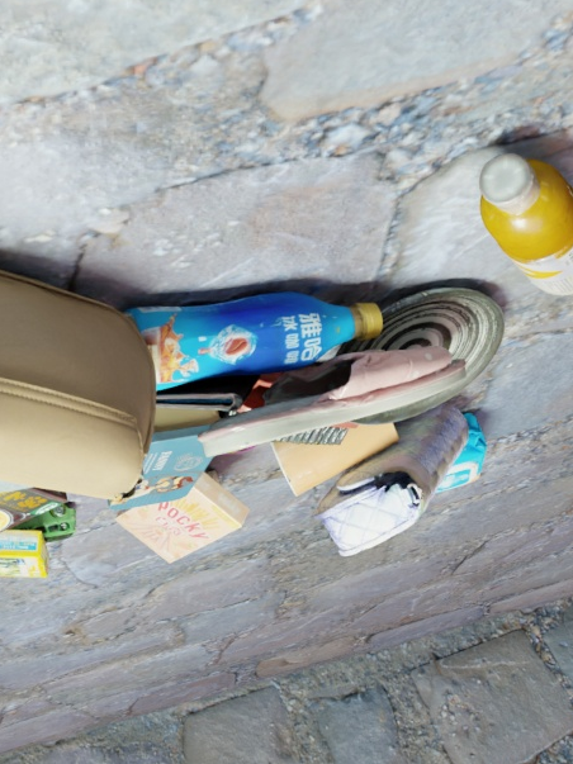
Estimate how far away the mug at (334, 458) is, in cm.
120.4
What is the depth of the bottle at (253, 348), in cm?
91.9
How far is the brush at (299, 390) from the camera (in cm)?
109.0
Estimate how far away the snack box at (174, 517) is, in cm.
125.8
